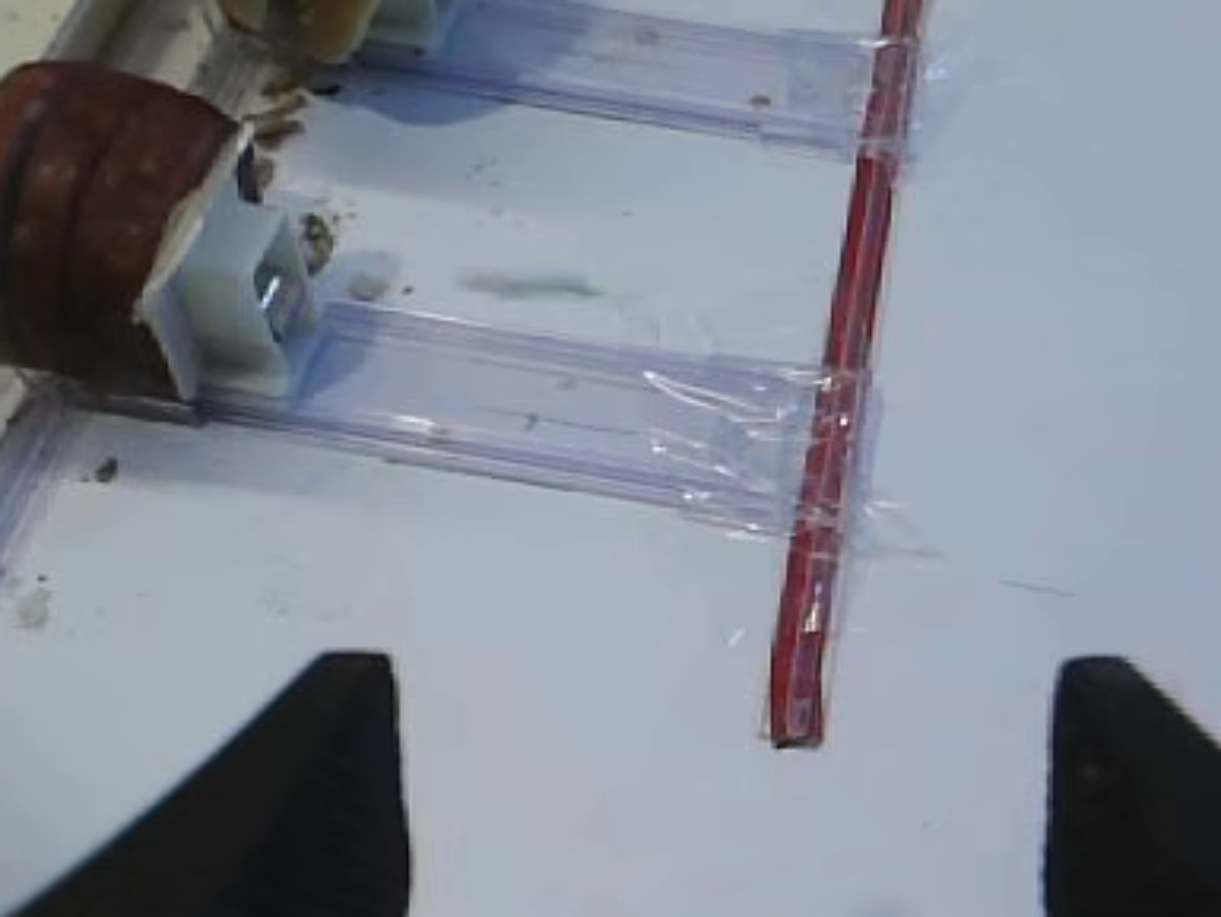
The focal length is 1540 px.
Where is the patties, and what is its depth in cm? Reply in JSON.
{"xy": [71, 223], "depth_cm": 29.2}
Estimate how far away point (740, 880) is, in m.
0.28
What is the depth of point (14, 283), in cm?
29.4
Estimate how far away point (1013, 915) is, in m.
0.28
